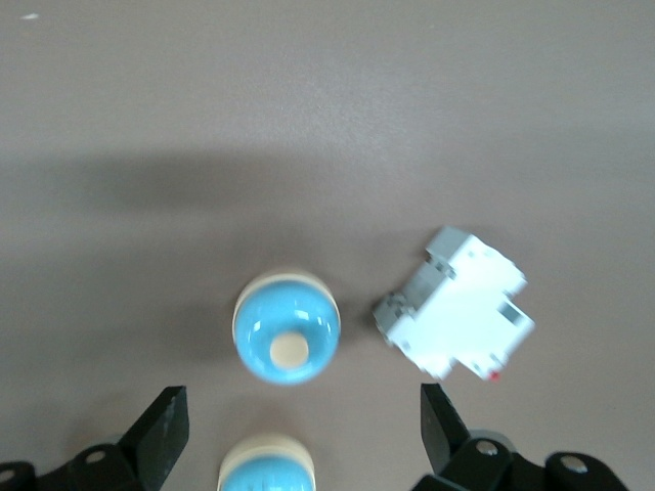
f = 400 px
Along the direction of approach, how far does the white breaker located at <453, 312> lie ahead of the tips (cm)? 5.5
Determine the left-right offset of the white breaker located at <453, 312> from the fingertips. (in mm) right by 80
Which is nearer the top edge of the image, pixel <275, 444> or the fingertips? the fingertips
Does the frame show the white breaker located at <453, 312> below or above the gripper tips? above
